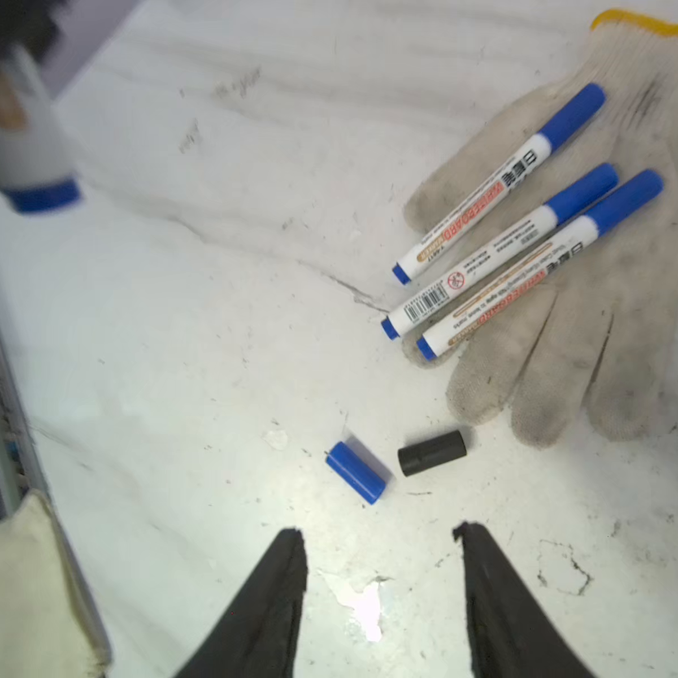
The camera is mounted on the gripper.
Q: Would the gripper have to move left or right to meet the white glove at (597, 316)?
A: Horizontally, the white glove at (597, 316) is offset from the gripper to the right.
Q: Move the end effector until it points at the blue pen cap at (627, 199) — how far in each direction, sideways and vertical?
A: Lining the jaws up with the blue pen cap at (627, 199) requires a translation of 12.3 cm to the right and 5.7 cm up.
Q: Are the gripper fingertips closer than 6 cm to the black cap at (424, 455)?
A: No
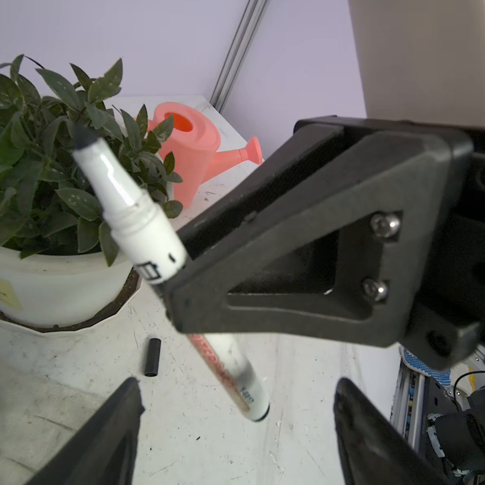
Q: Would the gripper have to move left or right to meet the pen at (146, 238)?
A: Horizontally, the pen at (146, 238) is offset from the gripper to the left.
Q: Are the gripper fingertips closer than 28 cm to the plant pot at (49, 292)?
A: Yes
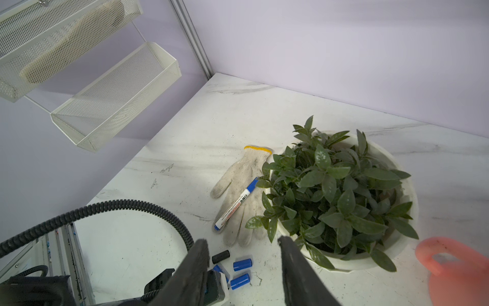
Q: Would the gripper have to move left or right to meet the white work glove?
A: Horizontally, the white work glove is offset from the gripper to the right.
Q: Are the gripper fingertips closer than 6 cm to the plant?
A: No
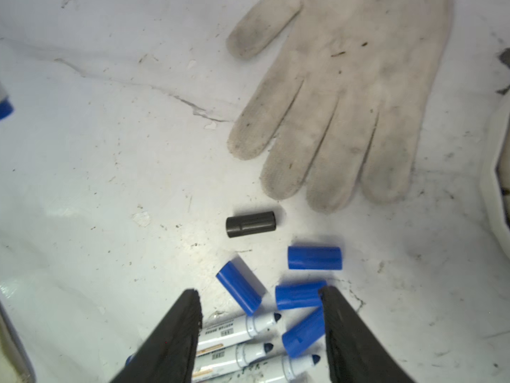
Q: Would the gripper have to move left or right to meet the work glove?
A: Horizontally, the work glove is offset from the gripper to the right.
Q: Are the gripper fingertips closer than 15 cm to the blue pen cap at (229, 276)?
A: Yes
